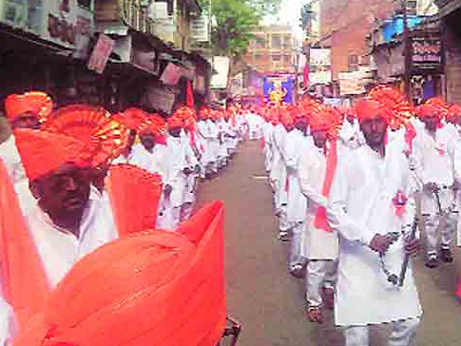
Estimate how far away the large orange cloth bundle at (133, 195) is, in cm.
402.0
